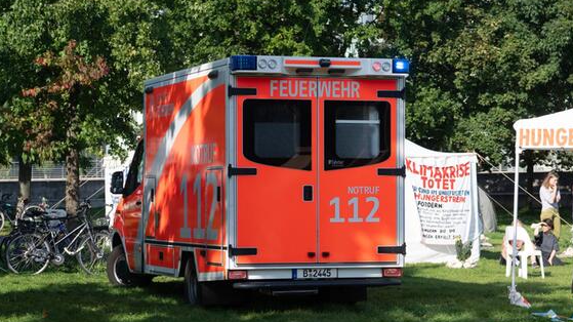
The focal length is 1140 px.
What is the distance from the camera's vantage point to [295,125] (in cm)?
1338

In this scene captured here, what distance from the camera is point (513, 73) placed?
152ft

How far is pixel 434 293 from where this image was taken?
52.7ft

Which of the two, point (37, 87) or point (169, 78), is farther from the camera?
point (37, 87)

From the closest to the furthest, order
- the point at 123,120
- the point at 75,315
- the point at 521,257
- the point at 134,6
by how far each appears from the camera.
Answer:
the point at 75,315, the point at 521,257, the point at 134,6, the point at 123,120

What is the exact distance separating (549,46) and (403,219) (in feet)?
114

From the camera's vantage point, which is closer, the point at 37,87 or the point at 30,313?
the point at 30,313

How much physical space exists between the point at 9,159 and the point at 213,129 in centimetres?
2740

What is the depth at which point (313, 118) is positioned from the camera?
528 inches

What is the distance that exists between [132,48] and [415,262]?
9.06 m

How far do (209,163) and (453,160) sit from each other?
9713mm

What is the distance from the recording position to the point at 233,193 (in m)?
13.1

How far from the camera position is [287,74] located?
43.7ft

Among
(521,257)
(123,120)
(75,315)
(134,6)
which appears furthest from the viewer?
(123,120)

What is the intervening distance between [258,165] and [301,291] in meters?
1.62

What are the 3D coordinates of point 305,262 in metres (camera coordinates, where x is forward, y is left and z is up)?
(13.33, -0.23, -1.18)

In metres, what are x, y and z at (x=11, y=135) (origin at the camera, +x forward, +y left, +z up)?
(30.41, 7.34, 0.67)

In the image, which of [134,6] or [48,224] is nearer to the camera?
[48,224]

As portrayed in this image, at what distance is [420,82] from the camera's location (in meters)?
45.5

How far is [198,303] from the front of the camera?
14397mm

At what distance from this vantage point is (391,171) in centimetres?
1367

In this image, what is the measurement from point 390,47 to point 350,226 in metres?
31.8

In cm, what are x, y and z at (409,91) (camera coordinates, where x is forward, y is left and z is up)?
(4463, -482, 271)
